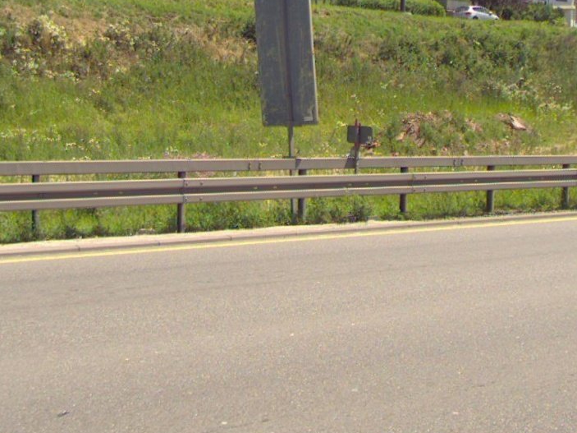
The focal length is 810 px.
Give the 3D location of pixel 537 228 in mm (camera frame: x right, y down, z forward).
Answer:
(3415, 133, 11665)

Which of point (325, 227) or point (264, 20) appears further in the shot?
point (264, 20)

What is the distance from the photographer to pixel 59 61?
27.3m

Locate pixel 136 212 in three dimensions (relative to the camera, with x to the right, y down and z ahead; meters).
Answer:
(-2.09, -0.05, 10.95)

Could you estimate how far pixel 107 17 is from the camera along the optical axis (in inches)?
1256

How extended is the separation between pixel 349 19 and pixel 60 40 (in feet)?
63.4

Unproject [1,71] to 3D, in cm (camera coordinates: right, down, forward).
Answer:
(-914, -440, 2468)

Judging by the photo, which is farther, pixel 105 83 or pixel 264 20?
pixel 105 83

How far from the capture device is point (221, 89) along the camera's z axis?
30557 mm

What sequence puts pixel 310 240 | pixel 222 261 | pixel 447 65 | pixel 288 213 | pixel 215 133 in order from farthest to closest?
pixel 447 65
pixel 215 133
pixel 288 213
pixel 310 240
pixel 222 261

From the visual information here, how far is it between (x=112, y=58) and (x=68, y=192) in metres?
20.9

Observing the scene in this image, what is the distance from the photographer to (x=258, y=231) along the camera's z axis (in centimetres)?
1041

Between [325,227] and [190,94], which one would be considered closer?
[325,227]

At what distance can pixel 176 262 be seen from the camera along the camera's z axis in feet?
27.1

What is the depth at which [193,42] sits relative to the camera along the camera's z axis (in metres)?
32.3

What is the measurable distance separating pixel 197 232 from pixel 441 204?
5.07 metres

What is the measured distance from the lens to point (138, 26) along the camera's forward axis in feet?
105

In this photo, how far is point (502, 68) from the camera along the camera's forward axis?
41948 mm

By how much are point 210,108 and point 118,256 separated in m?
20.5

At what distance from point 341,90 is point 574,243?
79.2 feet

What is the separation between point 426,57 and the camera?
42.2 m

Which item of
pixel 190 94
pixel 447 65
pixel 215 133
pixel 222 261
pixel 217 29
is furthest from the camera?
pixel 447 65

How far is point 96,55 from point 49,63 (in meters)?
2.00
